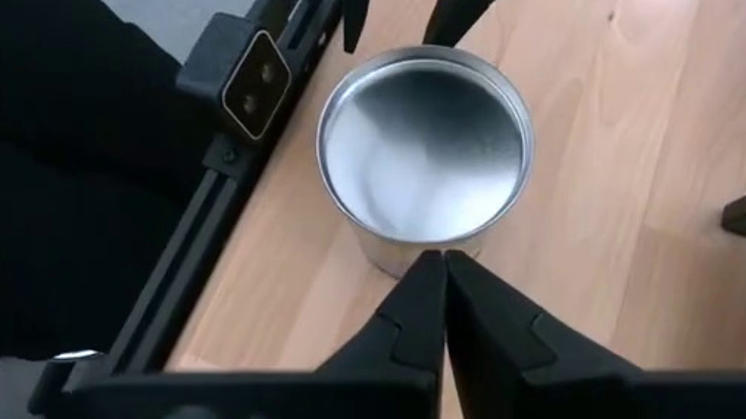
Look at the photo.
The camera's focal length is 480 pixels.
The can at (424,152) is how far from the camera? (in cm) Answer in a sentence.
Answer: The can at (424,152) is at a depth of 15.1 centimeters.
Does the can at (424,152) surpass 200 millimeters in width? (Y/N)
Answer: N
